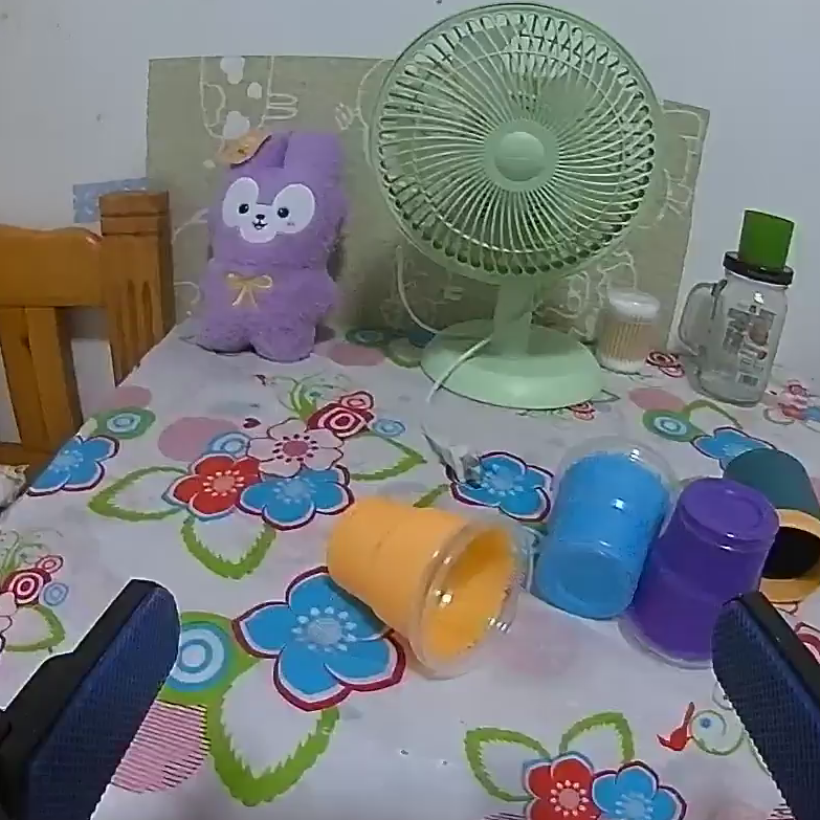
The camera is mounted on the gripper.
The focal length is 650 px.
If the image were flipped vertically, which would be further left, the purple cup at <704, 572> or the orange cup at <424, 582>? The orange cup
Wiping the photo from its right edge toward its left edge, which gets reached sooner, the purple cup at <704, 572> or the purple plush toy? The purple cup
Which way would a fan aimed from the green desk fan at the purple plush toy push the air, right or left as seen by the camera? Left
If you pull the blue cup at <602, 535> toward the centre of the photo, on which side of it are you, right or left? Left
If a printer prints this photo starting from its bottom edge, which of the blue cup at <602, 535> or the green desk fan gets printed first? The blue cup
Does the purple cup at <704, 572> fail to be farther from the camera than the green desk fan? Yes
